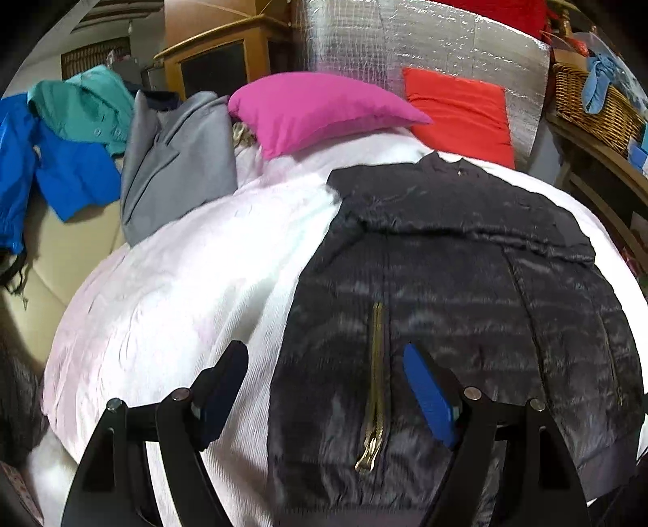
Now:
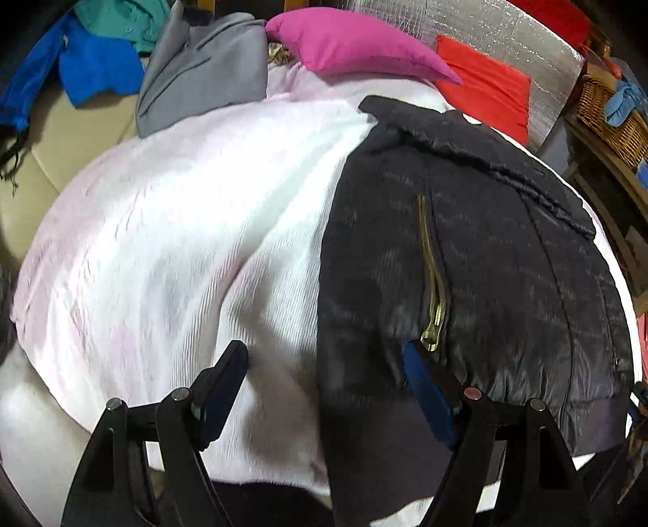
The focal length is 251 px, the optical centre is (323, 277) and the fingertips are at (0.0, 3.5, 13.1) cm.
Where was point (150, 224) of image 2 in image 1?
[145, 352]
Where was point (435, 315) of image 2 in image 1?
[369, 445]
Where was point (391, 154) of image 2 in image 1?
[346, 258]
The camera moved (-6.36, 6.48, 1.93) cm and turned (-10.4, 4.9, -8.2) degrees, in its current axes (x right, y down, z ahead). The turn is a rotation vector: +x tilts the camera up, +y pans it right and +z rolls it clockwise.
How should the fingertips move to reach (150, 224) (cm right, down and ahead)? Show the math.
In image 1: (145, 352)
Lens distortion: too large to triangulate
Depth ≈ 18.7 cm
Right of the camera ≈ -15.9 cm
Down from the camera ≈ -4.9 cm
From the fingertips = (right, down, depth) - fingertips = (-15.9, -4.9, 18.7) - (0.0, 3.5, 13.1) = (-15.9, -8.4, 5.6) cm
Would the fingertips close on that exact spot? no
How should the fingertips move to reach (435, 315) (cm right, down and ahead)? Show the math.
In image 1: (369, 445)
Lens distortion: large, but it has little effect on this depth
Corrected for the turn = (369, 445) rotated by (10.4, -4.9, 8.2) degrees = (325, 387)
Parallax in x = 325 - 435 = -110 px
Pixels from centre = 325 - 323 = 2 px
Depth = (focal length · move right - pixels from centre · move ahead) / parallax = (251 · (-6.36) - 2 · 1.93) / (-110) = (-1596.36 - 3.86) / (-110) = -1600.22 / (-110) = 14.5 cm
Right of the camera ≈ 7.0 cm
Down from the camera ≈ 2.3 cm
From the fingertips = (right, down, depth) - fingertips = (7.0, 2.3, 14.5) - (0.0, 3.5, 13.1) = (7.0, -1.2, 1.4) cm
Would the fingertips close on that exact spot? no
